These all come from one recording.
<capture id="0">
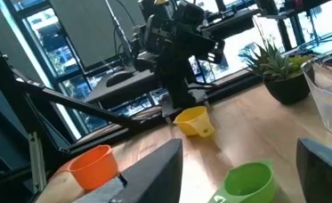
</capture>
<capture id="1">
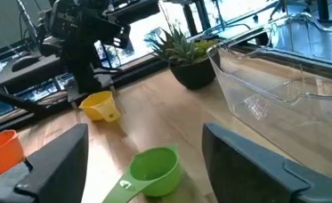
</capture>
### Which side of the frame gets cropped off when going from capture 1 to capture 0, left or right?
right

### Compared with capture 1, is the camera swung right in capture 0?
no

